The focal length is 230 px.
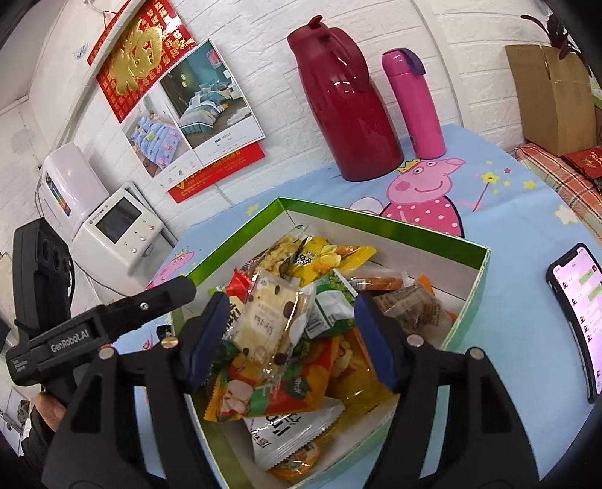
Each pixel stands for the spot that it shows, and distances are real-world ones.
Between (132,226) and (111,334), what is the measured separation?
703 mm

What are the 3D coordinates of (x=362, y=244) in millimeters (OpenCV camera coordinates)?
(74, 8, 230)

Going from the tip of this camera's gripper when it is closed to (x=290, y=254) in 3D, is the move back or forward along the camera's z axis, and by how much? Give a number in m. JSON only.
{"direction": "forward", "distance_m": 0.106}

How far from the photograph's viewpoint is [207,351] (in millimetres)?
76

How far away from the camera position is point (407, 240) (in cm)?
16.8

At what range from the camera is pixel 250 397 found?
0.119 m

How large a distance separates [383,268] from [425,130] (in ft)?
0.859

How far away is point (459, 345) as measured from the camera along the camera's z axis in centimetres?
12.4

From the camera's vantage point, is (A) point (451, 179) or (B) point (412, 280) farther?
(A) point (451, 179)

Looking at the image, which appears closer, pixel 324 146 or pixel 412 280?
pixel 412 280

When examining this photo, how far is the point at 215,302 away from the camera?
0.321ft

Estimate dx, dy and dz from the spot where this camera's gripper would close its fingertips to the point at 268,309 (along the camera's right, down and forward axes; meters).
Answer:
(-0.015, 0.012, 0.018)

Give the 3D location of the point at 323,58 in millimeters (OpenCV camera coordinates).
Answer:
(53, -286, 288)

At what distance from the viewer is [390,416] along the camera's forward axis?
7.2 cm

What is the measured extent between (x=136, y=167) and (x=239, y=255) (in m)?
0.590

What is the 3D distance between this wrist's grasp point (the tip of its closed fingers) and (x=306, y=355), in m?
0.042

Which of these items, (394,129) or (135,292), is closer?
(394,129)

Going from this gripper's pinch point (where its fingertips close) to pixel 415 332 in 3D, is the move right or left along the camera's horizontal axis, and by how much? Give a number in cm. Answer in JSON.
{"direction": "right", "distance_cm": 8.0}

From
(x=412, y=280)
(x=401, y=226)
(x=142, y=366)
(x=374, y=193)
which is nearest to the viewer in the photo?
(x=142, y=366)

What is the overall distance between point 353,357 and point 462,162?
0.337 m

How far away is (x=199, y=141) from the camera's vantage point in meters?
0.519

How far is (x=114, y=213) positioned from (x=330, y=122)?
69.6cm

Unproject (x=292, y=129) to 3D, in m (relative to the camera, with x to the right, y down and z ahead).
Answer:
(0.003, -0.243, 0.488)

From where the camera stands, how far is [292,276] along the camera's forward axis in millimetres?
214

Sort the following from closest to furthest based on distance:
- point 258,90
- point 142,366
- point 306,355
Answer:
point 142,366 < point 306,355 < point 258,90

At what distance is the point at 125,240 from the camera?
0.591 metres

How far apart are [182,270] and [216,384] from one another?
40.8cm
